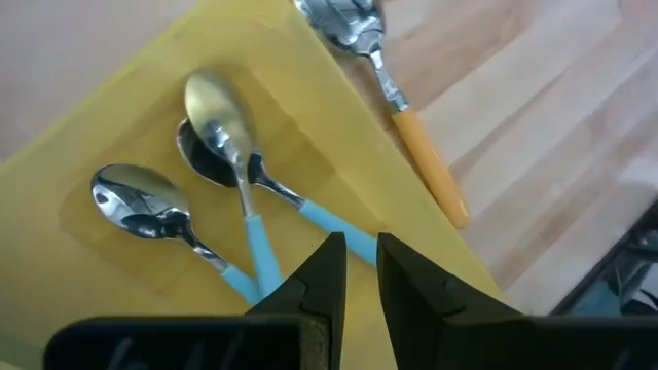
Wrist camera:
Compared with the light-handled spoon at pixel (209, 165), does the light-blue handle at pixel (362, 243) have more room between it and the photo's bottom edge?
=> no
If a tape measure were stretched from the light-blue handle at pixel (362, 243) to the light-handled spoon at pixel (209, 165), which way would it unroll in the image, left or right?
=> left
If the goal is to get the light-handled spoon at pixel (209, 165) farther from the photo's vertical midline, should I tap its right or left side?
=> right
